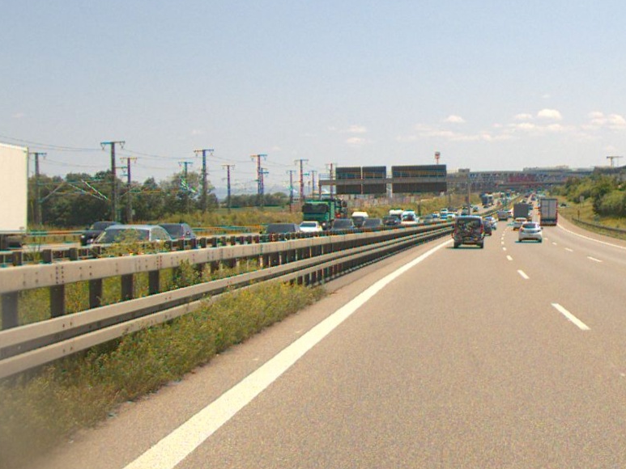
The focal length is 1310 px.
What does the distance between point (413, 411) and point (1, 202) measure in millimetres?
36967

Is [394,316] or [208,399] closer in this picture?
[208,399]

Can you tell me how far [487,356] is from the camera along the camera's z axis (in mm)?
15338

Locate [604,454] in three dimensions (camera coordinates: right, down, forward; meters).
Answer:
(1.98, 1.43, 8.77)

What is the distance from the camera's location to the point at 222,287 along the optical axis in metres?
18.2

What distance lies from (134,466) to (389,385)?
15.3 ft

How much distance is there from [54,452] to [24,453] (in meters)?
0.62

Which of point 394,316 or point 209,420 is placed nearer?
point 209,420

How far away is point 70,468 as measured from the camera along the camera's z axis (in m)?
8.38

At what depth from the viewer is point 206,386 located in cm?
1235

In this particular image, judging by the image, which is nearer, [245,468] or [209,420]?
[245,468]

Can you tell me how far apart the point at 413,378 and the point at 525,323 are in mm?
7609

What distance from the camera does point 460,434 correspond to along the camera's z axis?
9517mm

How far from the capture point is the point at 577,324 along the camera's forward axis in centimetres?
1991

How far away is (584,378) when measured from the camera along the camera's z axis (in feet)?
42.8

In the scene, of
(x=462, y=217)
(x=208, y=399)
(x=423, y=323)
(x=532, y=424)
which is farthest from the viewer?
(x=462, y=217)

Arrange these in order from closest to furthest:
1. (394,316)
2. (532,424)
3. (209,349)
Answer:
(532,424)
(209,349)
(394,316)

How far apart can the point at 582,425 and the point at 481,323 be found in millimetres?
10351

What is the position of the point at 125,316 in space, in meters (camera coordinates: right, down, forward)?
(-1.83, 0.77, 13.17)

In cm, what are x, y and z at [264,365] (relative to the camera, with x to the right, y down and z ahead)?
(-51, 133, 1412)

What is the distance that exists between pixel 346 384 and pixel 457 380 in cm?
119

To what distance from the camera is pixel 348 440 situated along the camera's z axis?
9.32 m

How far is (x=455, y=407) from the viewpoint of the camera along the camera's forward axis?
11.1 meters
